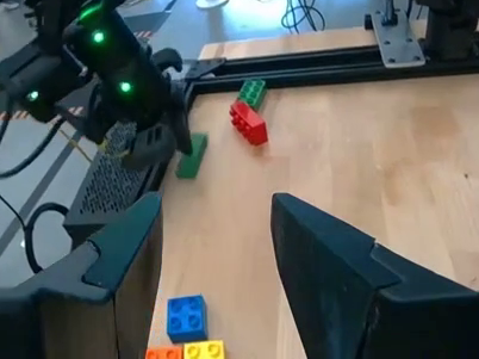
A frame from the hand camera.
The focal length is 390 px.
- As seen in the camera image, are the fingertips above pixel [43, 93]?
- No.
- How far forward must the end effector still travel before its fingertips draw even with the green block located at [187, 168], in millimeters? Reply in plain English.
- In the gripper's forward direction, the gap from the tips to the green block located at [187, 168] measures 362 mm.
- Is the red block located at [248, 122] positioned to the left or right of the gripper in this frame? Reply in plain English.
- Relative to the gripper, the red block located at [248, 122] is on the right.
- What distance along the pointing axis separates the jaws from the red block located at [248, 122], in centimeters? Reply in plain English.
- The axial distance from the jaws to the red block located at [248, 122] is 38.0 cm.
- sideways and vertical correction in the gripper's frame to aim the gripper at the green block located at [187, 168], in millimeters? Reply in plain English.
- The in-plane displacement from the gripper axis to the green block located at [187, 168] amounts to 7 mm left and 139 mm down.
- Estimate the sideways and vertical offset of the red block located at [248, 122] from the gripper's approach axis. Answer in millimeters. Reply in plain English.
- To center the red block located at [248, 122] on the tool axis, the gripper moves 70 mm right and 82 mm down.
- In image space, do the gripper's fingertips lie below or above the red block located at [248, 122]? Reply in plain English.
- In the photo, the gripper's fingertips are below the red block located at [248, 122].
